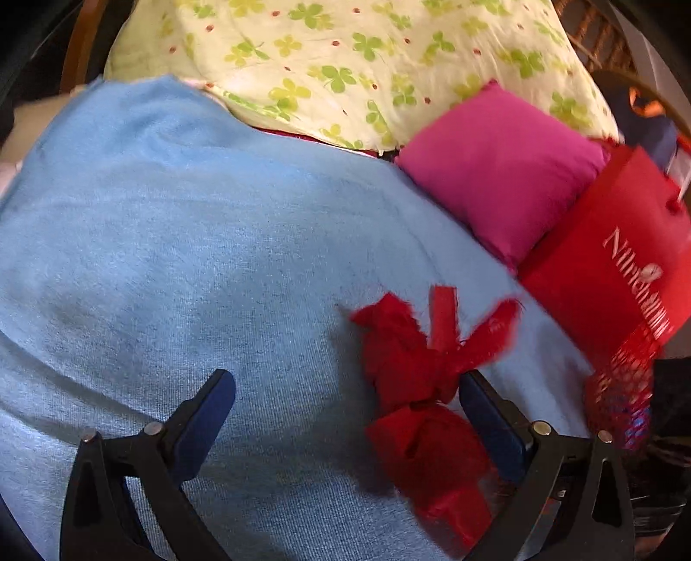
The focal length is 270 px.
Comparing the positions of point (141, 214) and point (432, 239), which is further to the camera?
point (432, 239)

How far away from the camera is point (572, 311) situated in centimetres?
30.7

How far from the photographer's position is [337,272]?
7.80 inches

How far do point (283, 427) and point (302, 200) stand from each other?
21.3cm

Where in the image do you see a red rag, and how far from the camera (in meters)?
[425,388], 0.110 meters

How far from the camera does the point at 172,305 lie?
12.7 cm

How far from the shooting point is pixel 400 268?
23.2 centimetres

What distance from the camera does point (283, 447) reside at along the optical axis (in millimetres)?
106

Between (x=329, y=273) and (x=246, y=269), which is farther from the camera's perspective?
(x=329, y=273)

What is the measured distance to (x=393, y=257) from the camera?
24.2cm

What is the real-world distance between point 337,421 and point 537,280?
15.06 inches

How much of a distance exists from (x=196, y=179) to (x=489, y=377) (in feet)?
1.053

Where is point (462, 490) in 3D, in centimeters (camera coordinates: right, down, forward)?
(4.8, 7.9, 7.8)

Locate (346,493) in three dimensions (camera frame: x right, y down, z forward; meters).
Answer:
(0.001, 0.092, 0.098)

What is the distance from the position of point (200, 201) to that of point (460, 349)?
0.730 feet

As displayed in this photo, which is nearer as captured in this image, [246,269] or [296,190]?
[246,269]

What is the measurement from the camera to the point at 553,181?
294 mm

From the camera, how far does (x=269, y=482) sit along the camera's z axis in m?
0.092
